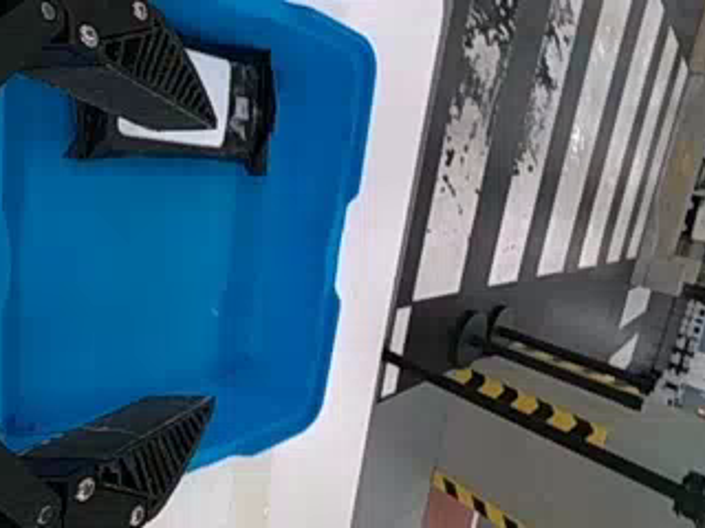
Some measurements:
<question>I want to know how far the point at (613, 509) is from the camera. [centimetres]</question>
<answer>approximately 205.9 cm</answer>
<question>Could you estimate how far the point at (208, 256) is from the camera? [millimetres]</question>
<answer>approximately 380 mm</answer>
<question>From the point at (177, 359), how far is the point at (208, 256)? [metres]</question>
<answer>approximately 0.086 m</answer>
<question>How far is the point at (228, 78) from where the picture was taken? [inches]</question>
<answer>approximately 12.5 in</answer>
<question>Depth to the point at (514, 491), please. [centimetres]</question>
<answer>approximately 237.0 cm</answer>
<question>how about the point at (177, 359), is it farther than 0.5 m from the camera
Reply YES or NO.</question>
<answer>NO</answer>
